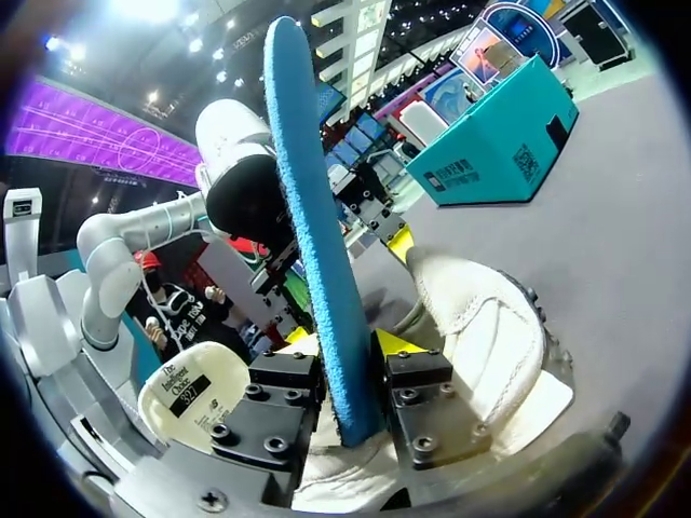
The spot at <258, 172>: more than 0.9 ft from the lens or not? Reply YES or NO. NO
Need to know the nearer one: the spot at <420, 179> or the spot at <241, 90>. the spot at <420, 179>
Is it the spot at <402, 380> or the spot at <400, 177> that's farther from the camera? the spot at <400, 177>
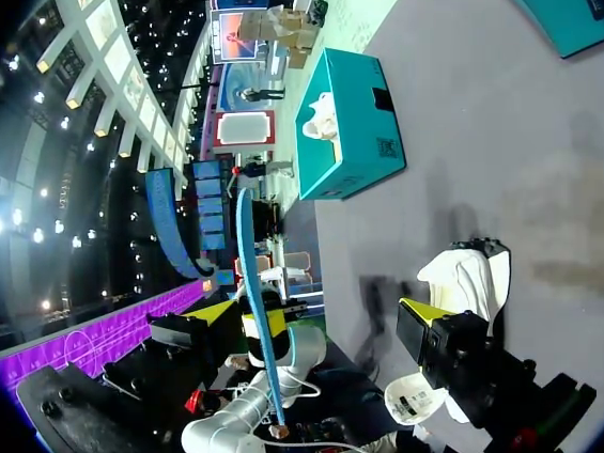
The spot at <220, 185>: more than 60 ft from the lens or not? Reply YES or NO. NO
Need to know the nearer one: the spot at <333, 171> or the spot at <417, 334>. the spot at <417, 334>
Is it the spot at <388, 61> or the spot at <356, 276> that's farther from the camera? the spot at <356, 276>
